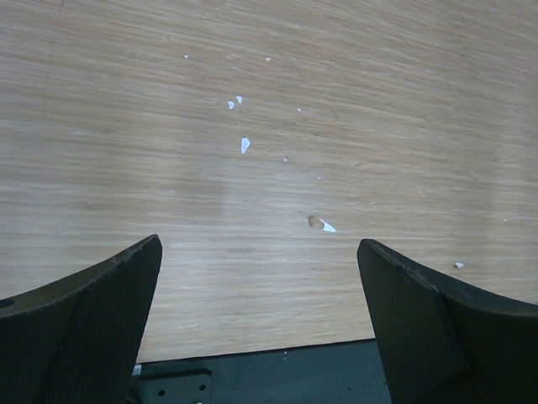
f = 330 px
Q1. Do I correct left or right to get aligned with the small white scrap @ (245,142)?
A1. left

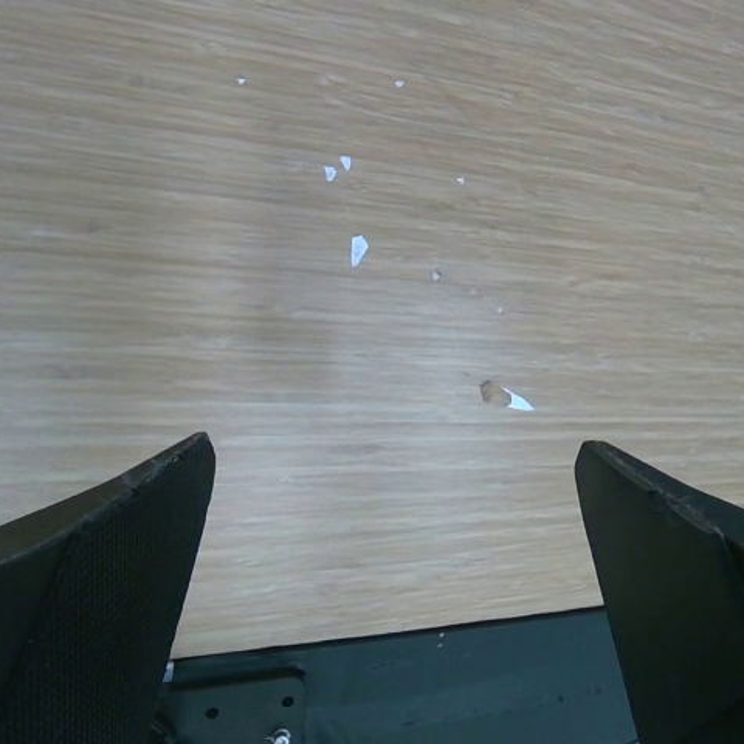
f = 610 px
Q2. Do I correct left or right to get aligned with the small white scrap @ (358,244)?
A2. left

